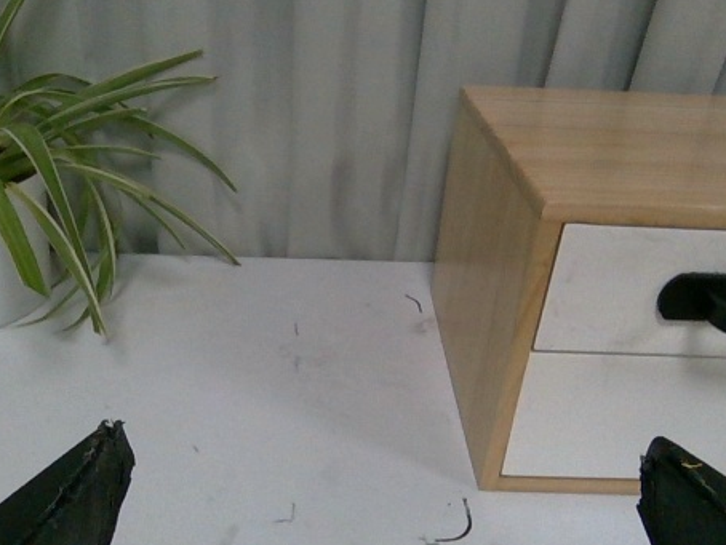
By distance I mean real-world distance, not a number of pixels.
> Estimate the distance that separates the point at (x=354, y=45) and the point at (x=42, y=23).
I get 0.287 m.
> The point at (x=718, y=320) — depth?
Maybe 0.347 m.
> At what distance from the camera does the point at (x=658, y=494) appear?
Its depth is about 0.097 m.
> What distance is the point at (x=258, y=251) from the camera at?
About 0.708 m.
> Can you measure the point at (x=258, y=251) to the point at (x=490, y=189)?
Close to 0.342 m.
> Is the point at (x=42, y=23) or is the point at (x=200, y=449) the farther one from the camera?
The point at (x=42, y=23), by depth.
